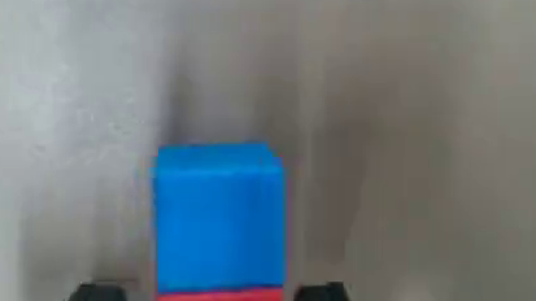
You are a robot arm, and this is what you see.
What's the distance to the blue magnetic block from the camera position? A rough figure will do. 5 inches.
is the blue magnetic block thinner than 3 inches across Yes.
